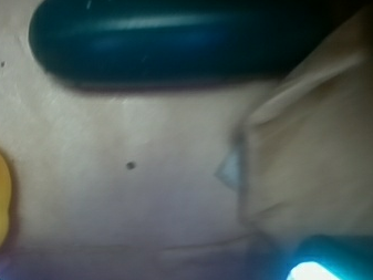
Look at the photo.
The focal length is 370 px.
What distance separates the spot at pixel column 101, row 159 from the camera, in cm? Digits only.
9.7
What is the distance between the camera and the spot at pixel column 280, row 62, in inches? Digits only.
3.5
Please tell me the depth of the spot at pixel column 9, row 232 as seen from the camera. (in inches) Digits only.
3.6
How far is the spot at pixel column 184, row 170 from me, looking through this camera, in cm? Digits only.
10.1
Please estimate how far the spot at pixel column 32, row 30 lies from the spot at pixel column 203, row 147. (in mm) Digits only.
53
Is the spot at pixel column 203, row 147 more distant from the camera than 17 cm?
No.
